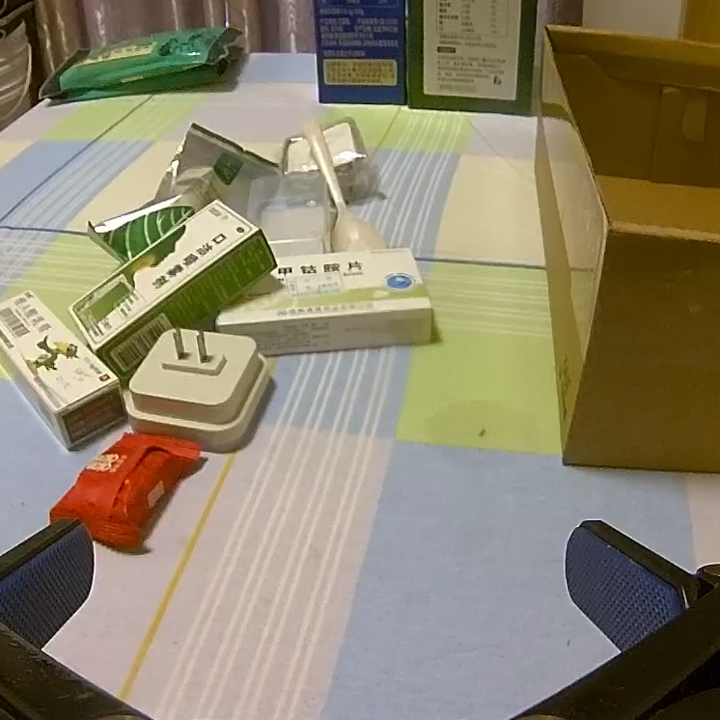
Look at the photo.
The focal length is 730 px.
If the two were slid sideways, each keeping its distance from the camera, until they overlapped in the picture, which of the green packet @ (x=179, y=57) or the red snack packet @ (x=125, y=484) would be partly hidden?
A: the red snack packet B: the green packet

B: the green packet

Someone sees this photo directly on a screen. Which half, left or right, should they look at to find the white plug adapter?
A: left B: right

A: left

